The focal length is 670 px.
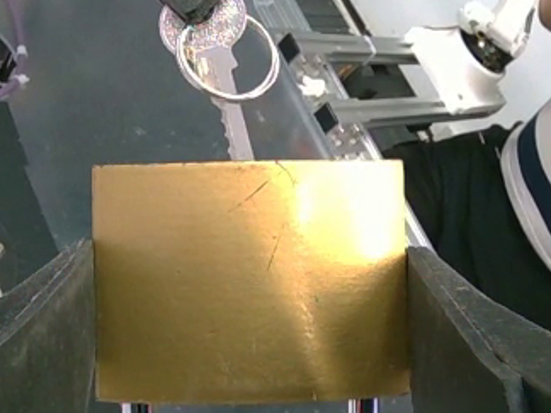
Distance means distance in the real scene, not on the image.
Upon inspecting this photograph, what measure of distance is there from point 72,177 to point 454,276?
51.1 cm

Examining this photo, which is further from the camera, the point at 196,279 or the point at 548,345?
the point at 196,279

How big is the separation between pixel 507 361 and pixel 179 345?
2.82 inches

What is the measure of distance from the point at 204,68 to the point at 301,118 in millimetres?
675

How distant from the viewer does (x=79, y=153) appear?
601 millimetres

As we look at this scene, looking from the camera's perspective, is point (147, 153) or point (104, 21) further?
point (104, 21)

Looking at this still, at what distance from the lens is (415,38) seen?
1.04 meters

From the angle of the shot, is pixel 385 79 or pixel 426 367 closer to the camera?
pixel 426 367

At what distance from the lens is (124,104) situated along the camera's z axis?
2.174 ft

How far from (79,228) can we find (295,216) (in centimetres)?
46.1

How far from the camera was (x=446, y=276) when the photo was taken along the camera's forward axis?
0.12 m

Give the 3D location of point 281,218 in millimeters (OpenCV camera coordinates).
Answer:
(1, 2, 135)

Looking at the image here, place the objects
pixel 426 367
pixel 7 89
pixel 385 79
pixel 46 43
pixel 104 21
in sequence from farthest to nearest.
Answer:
pixel 385 79
pixel 104 21
pixel 46 43
pixel 7 89
pixel 426 367

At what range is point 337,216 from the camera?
13.6 cm

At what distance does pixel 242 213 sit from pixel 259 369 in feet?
0.10

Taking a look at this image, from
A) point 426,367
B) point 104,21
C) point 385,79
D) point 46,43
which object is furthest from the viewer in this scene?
point 385,79

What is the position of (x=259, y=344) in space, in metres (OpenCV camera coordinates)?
(-0.003, 0.028, 0.136)

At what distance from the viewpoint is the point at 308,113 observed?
831mm

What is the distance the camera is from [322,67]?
877mm

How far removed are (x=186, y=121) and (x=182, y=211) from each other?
577 mm

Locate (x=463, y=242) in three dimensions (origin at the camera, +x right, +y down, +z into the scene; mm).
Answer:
(294, 55, 1043)

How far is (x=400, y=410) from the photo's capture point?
673 millimetres

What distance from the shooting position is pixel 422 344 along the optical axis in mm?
123
